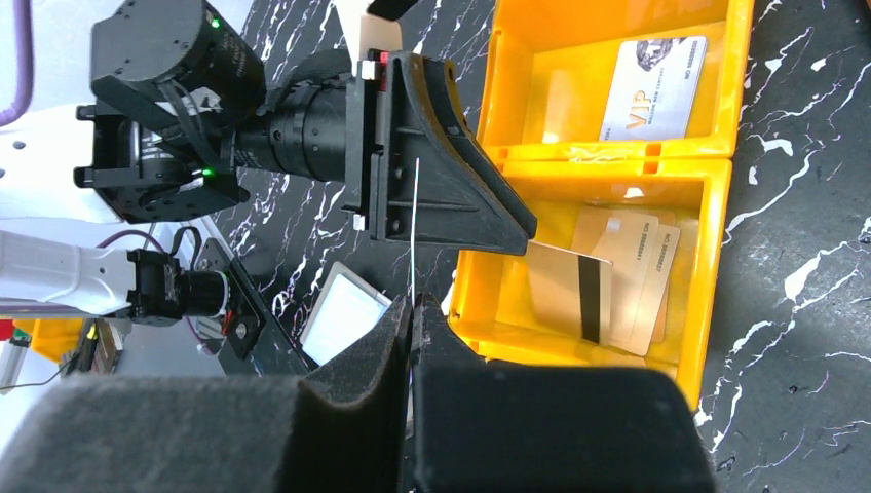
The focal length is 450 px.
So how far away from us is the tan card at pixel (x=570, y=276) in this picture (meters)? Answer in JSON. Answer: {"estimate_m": 0.281}
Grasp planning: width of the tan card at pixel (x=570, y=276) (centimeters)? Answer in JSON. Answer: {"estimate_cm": 5.2}
